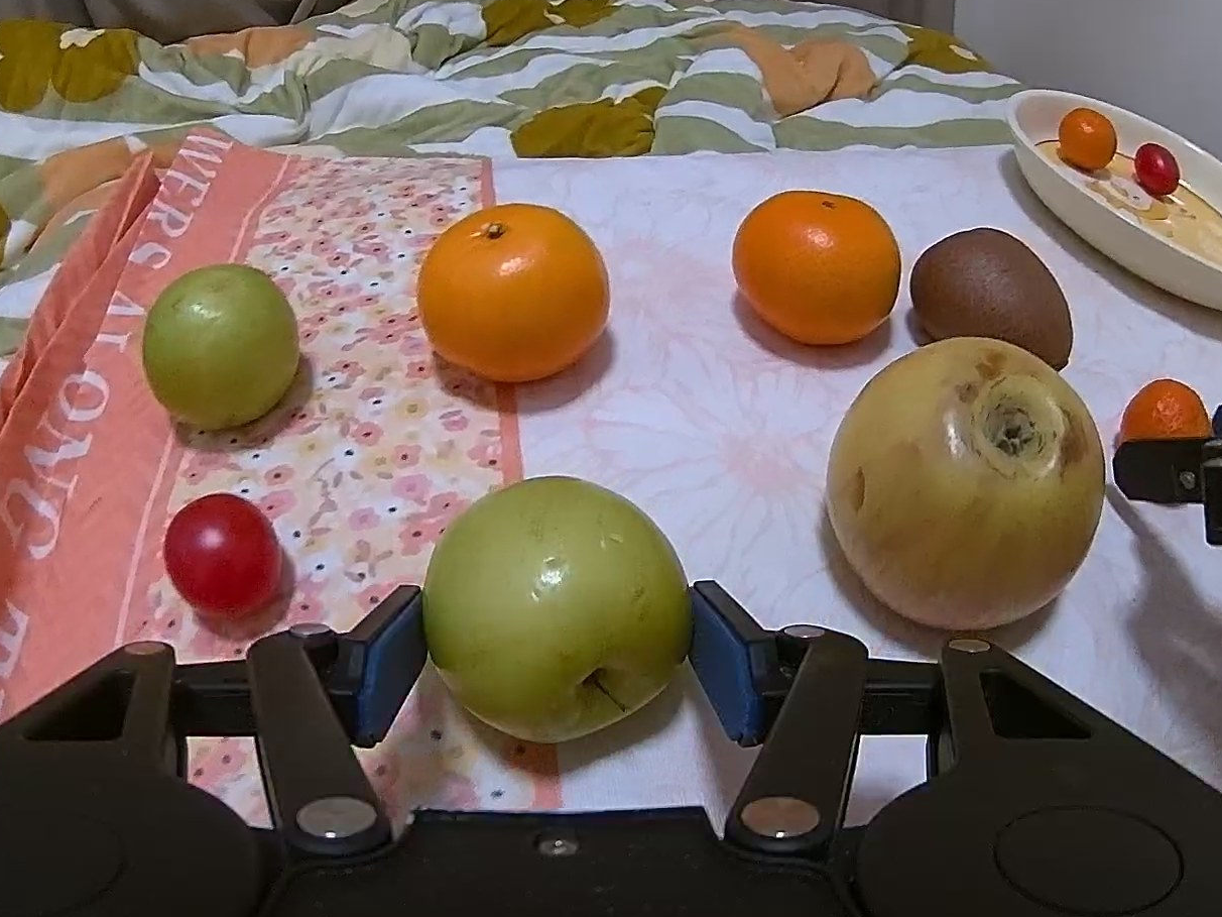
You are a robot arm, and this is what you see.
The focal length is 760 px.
To slide the red fruit at pixel (225, 562) horizontally in the image until it touches the green apple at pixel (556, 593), which way does the red fruit at pixel (225, 562) move, right or left?
Right
After rotating the image a quarter turn to the right, would the small orange at pixel (813, 256) sit above or below the green apple?
Below
Would the small orange at pixel (813, 256) slide through a gap that the red fruit at pixel (225, 562) only barely fits through?
No
Judging sizes from this photo as if everything were the same distance away, would you overestimate or underestimate the size of the green apple relative to the small orange at pixel (813, 256)?
Overestimate
In this photo, which way should my eyes move to go from the small orange at pixel (813, 256) to the red fruit at pixel (225, 562), left or right?
Left
If the small orange at pixel (813, 256) were picked up and set down right beside the green apple, would it have moved mostly toward the camera or away from the camera?
Toward the camera
